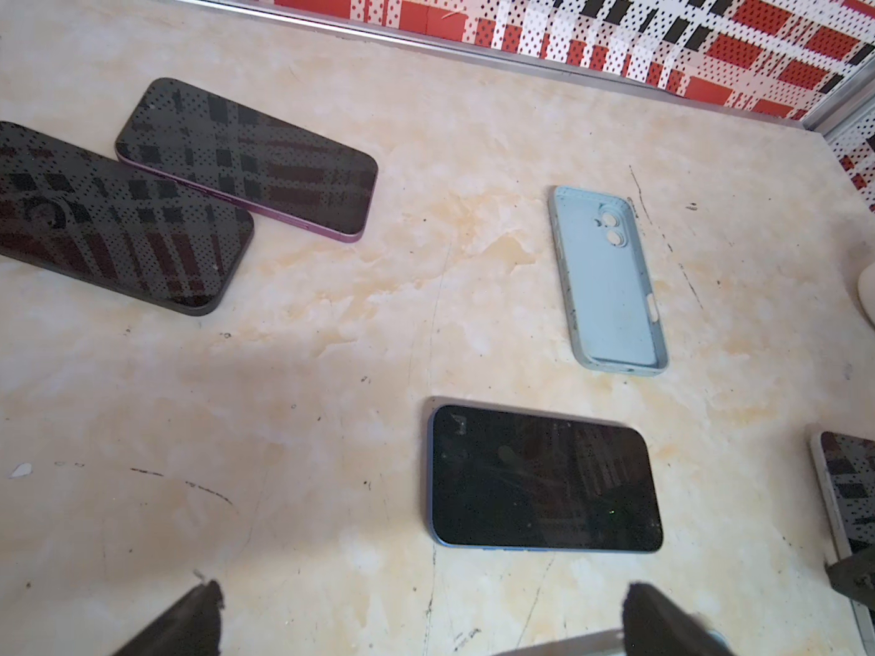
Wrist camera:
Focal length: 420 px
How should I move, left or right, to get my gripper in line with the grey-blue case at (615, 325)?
right
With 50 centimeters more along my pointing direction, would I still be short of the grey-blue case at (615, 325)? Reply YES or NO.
NO
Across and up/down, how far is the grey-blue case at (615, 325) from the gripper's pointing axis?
14.5 centimeters right, 2.4 centimeters down
